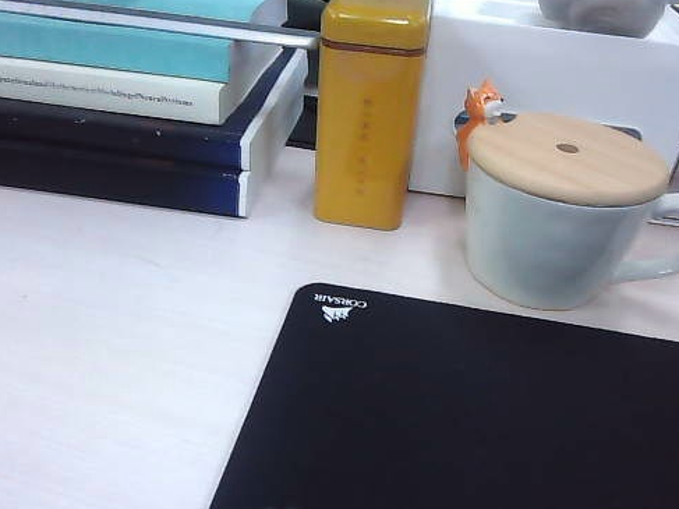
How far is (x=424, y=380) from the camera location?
0.297m

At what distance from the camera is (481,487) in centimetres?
24.9

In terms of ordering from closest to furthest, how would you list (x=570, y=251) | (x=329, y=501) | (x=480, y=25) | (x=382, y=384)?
(x=329, y=501), (x=382, y=384), (x=570, y=251), (x=480, y=25)

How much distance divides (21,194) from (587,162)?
0.349 metres

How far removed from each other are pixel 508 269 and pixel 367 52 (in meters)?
0.143

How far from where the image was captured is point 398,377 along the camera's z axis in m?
0.298

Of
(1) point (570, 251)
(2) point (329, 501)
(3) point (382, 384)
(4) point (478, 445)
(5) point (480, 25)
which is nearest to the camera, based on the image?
(2) point (329, 501)

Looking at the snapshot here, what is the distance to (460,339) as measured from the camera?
1.061ft

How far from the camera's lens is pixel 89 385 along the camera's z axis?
284 millimetres

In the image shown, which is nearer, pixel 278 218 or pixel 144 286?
pixel 144 286

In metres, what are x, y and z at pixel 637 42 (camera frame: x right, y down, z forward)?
(0.178, -0.126, 0.384)

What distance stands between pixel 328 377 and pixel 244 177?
6.43 inches

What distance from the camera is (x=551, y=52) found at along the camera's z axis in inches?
15.46

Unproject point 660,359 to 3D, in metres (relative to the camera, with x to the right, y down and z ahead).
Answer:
(0.162, 0.053, 0.322)

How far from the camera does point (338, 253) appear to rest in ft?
1.282

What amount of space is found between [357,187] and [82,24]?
8.20 inches

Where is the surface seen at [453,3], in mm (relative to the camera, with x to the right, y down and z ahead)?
(77, -169, 433)

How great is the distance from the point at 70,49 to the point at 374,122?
0.207 metres

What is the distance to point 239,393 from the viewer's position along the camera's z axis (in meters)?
0.287

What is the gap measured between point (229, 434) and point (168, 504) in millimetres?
39

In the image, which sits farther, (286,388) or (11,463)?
(286,388)

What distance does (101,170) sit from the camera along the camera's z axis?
41.0cm

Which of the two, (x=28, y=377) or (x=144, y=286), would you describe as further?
(x=144, y=286)
